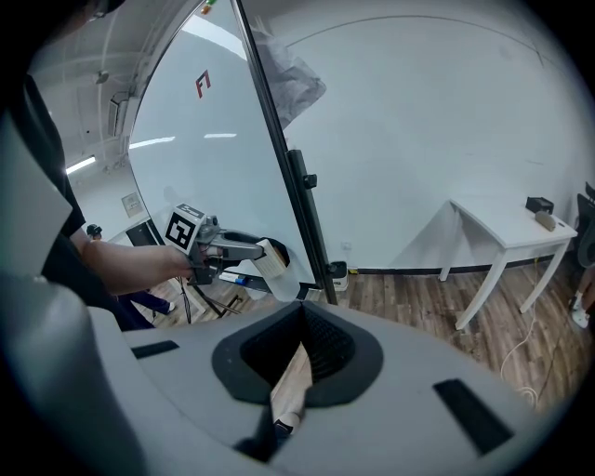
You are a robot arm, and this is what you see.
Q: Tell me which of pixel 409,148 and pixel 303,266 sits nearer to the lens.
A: pixel 303,266
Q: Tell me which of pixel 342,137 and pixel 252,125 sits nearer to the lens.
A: pixel 252,125
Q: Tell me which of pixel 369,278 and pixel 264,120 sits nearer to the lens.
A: pixel 264,120
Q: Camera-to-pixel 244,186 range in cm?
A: 29.1
